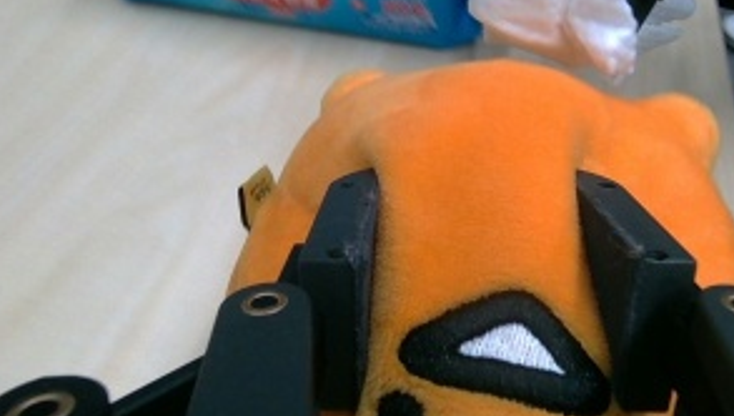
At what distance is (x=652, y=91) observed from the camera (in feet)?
0.891

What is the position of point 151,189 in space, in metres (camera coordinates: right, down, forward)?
(-0.086, -0.008, 0.230)

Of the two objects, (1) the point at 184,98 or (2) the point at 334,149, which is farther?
(1) the point at 184,98

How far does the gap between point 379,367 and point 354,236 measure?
1.9 centimetres

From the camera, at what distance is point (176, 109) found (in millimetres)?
258

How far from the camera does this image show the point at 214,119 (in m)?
0.254

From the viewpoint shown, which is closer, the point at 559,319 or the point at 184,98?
the point at 559,319

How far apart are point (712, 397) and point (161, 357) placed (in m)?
0.166

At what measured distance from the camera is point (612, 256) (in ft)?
0.255

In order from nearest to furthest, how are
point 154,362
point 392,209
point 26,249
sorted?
point 392,209
point 154,362
point 26,249

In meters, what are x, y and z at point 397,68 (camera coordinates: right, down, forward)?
(0.016, -0.072, 0.278)

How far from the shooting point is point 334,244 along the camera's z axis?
0.255 ft

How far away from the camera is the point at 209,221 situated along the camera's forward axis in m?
0.220

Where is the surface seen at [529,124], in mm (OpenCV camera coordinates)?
(32, -16, 102)

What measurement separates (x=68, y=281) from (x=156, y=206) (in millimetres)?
40

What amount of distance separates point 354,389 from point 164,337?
132mm

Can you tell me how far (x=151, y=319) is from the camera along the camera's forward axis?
0.642 ft

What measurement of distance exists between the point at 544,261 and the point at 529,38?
0.056 m

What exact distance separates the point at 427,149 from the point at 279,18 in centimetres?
21.9

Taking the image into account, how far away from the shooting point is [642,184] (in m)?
0.113

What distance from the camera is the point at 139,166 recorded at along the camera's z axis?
0.237 meters

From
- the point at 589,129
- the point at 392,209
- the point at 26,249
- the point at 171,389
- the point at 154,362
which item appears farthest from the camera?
the point at 26,249

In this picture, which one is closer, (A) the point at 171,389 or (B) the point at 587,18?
(A) the point at 171,389
